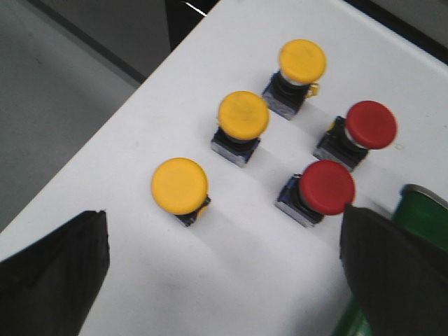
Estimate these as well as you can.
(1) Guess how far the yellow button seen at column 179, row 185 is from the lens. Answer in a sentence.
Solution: The camera is separated from the yellow button seen at column 179, row 185 by 22.7 cm.
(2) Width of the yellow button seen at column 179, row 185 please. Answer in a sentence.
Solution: Width-wise, the yellow button seen at column 179, row 185 comes in at 3.7 cm.
